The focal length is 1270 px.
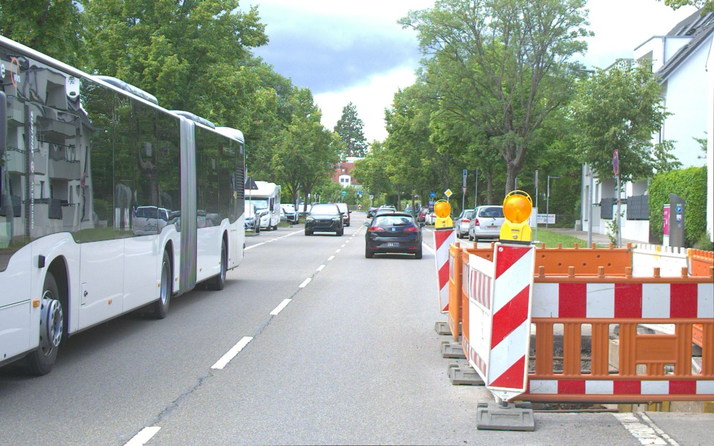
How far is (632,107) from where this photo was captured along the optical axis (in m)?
37.8

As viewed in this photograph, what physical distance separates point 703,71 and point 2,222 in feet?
167

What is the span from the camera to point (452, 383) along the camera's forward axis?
11.4 meters

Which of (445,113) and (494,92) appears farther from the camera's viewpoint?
(445,113)

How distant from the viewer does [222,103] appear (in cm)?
4941

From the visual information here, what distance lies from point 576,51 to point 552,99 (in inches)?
114

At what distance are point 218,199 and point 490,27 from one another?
48416mm

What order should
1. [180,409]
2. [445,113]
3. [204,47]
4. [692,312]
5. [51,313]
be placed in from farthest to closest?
[445,113], [204,47], [51,313], [180,409], [692,312]

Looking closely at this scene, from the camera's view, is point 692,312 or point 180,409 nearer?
point 692,312

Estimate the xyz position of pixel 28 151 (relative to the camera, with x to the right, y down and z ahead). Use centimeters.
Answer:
(-247, -50, 964)

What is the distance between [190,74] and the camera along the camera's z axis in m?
47.5

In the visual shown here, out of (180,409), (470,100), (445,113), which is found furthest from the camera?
(445,113)

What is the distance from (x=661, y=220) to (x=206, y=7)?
69.9 ft

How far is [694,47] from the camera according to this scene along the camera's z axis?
6029 cm

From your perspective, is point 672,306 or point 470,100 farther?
point 470,100

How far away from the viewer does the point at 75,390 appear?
10794 millimetres

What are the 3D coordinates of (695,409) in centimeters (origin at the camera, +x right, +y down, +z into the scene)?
(292, 163, 1089)

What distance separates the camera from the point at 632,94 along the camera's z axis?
37.7 m

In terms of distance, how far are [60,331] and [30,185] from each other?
4.97 feet

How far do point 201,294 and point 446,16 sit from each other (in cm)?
5084

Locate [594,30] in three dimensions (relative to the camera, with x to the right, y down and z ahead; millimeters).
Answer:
(12785, -9970, 67917)

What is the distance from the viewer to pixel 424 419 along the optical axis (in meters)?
9.44

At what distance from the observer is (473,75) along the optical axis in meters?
68.5
